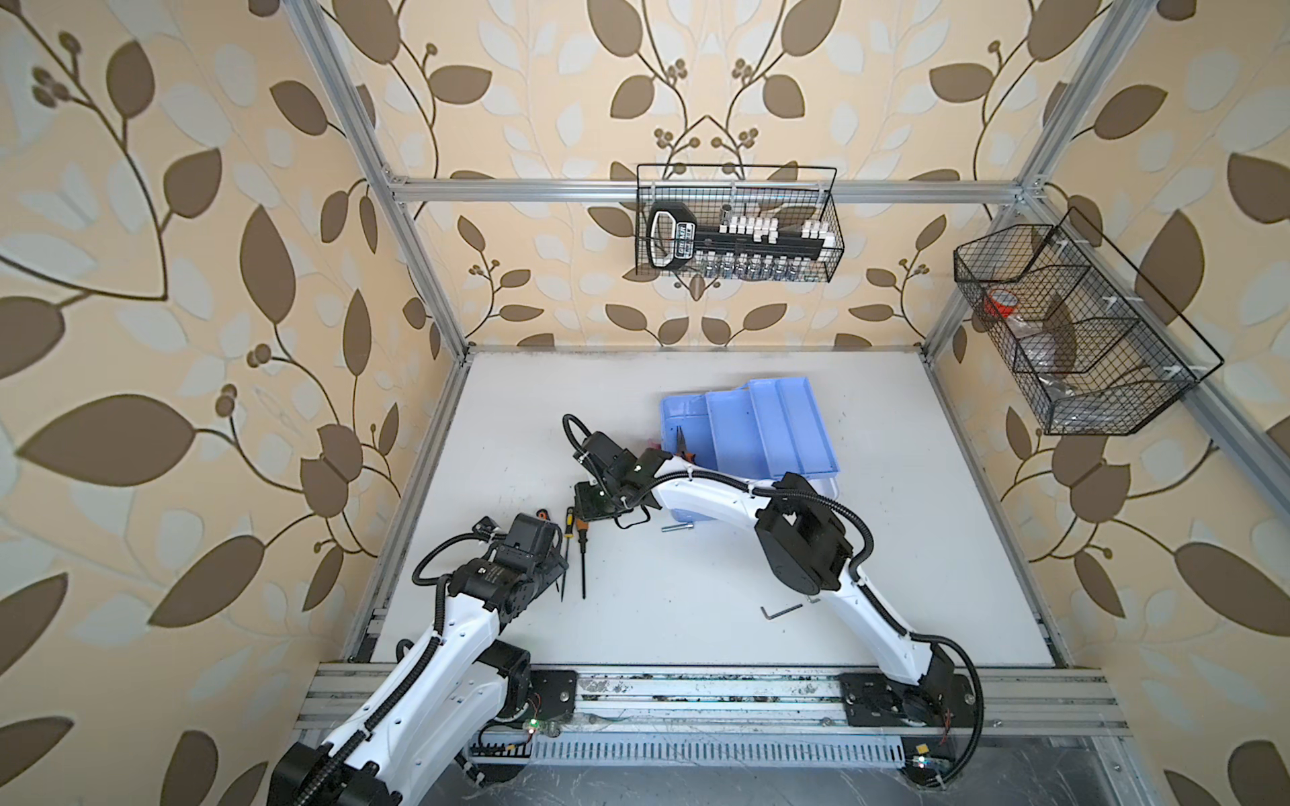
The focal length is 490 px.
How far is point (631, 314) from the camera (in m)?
1.18
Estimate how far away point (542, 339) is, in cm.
125.0
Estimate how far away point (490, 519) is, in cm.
78.0
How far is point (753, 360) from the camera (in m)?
1.22
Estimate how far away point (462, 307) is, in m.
1.18
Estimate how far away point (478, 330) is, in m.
1.23
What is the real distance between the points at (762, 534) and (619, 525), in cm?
33.4
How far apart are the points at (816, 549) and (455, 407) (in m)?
0.87
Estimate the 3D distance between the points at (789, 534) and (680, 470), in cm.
18.0
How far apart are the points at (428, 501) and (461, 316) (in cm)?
46.0
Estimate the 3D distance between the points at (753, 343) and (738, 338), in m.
0.04
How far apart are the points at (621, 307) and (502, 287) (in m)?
0.27
